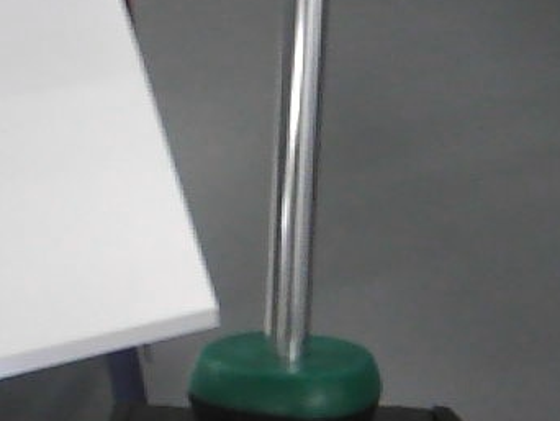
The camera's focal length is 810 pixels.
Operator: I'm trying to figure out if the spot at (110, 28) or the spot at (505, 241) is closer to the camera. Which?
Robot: the spot at (110, 28)
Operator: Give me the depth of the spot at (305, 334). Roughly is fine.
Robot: 11 cm
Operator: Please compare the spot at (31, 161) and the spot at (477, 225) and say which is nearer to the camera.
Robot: the spot at (31, 161)
